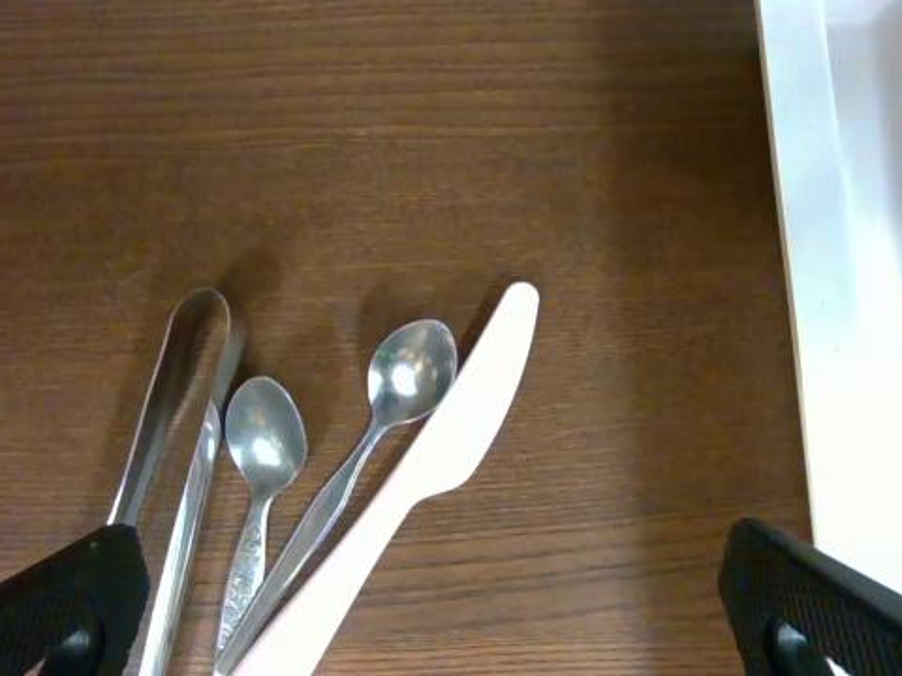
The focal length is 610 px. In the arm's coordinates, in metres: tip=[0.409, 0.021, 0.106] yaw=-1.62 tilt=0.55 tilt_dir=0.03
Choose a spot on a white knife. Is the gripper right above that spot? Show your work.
White knife: at (442, 459)
Going straight down, the gripper lands at: (449, 470)
Error right in the picture ≈ -0.002 m
Error up in the picture ≈ 0.004 m
Picture right, in the arm's axes = (cos(yaw), sin(yaw)) = (cos(-1.62), sin(-1.62)) = (-0.049, -0.999)
Picture up, in the arm's axes = (-sin(yaw), cos(yaw)) = (0.999, -0.049)
Move = error right × picture right + error up × picture up = -0.002 × (-0.049, -0.999) + 0.004 × (0.999, -0.049) = (0.004, 0.002) m
Goal = tip + move = (0.409, 0.021) + (0.004, 0.002) = (0.413, 0.023) m
Length of the move = √(0.004² + 0.002²) = 0.004 m
Lined up (within 0.02 m)? 0.004 < 0.02, so yes
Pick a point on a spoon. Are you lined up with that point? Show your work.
Spoon: at (262, 425)
Going straight down, the gripper lands at: (449, 470)
Error right in the picture ≈ -0.059 m
Error up in the picture ≈ 0.016 m
Picture right, in the arm's axes = (cos(yaw), sin(yaw)) = (cos(-1.62), sin(-1.62)) = (-0.049, -0.999)
Picture up, in the arm's axes = (-sin(yaw), cos(yaw)) = (0.999, -0.049)
Move = error right × picture right + error up × picture up = -0.059 × (-0.049, -0.999) + 0.016 × (0.999, -0.049) = (0.019, 0.058) m
Goal = tip + move = (0.409, 0.021) + (0.019, 0.058) = (0.428, 0.079) m
Length of the move = √(0.019² + 0.058²) = 0.061 m
Lined up (within 0.02 m)? 0.061 ≥ 0.02, so no
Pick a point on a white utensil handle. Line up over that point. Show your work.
White utensil handle: at (288, 648)
Going straight down, the gripper lands at: (449, 470)
Error right in the picture ≈ -0.053 m
Error up in the picture ≈ -0.059 m
Picture right, in the arm's axes = (cos(yaw), sin(yaw)) = (cos(-1.62), sin(-1.62)) = (-0.049, -0.999)
Picture up, in the arm's axes = (-sin(yaw), cos(yaw)) = (0.999, -0.049)
Move = error right × picture right + error up × picture up = -0.053 × (-0.049, -0.999) + (-0.059) × (0.999, -0.049) = (-0.056, 0.056) m
Goal = tip + move = (0.409, 0.021) + (-0.056, 0.056) = (0.353, 0.077) m
Length of the move = √((-0.056)² + 0.056²) = 0.079 m
Already lined up (within 0.02 m)? 0.079 ≥ 0.02, so no
